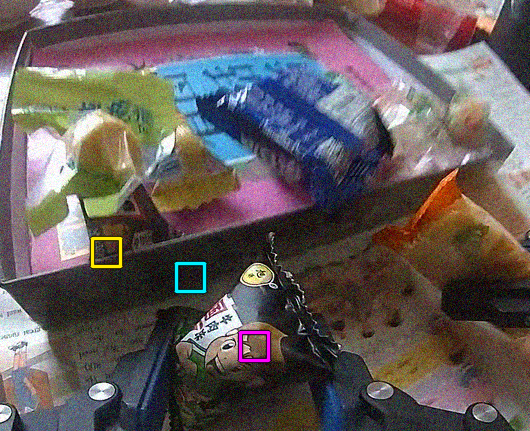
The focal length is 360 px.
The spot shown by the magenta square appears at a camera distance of 88 mm.
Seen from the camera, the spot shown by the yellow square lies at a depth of 120 mm.
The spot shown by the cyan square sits 131 mm from the camera.
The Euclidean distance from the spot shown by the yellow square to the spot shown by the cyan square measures 33 mm.
